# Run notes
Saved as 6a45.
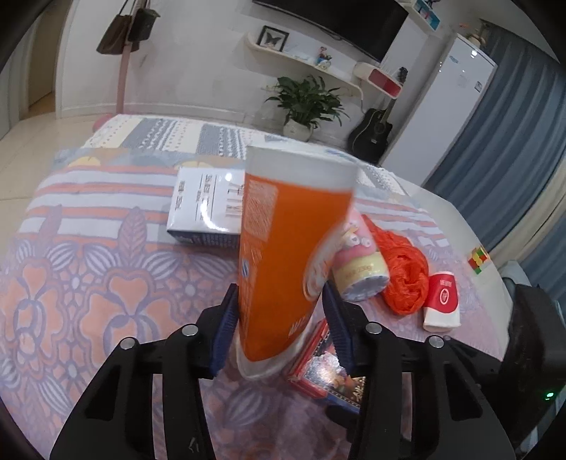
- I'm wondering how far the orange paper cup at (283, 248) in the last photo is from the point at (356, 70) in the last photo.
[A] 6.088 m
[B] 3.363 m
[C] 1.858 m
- C
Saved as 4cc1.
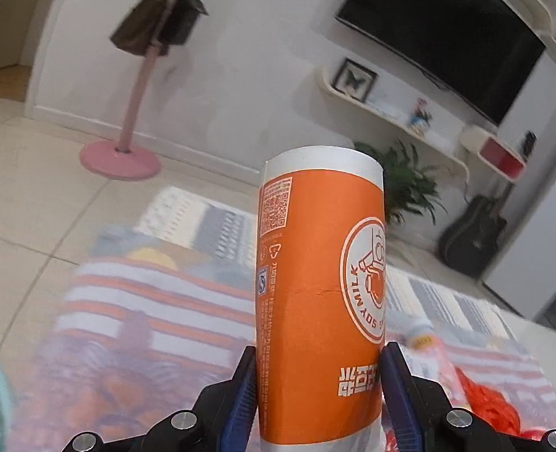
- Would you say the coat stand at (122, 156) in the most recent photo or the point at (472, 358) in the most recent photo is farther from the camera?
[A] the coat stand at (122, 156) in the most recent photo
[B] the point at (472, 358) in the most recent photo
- A
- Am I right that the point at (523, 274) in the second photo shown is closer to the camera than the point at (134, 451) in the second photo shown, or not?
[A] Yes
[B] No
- B
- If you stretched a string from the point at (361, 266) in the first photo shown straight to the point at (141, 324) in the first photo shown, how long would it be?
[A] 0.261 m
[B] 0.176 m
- B
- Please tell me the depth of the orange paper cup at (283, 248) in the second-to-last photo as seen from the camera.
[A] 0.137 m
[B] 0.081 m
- B
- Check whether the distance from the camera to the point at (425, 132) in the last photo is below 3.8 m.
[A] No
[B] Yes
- B
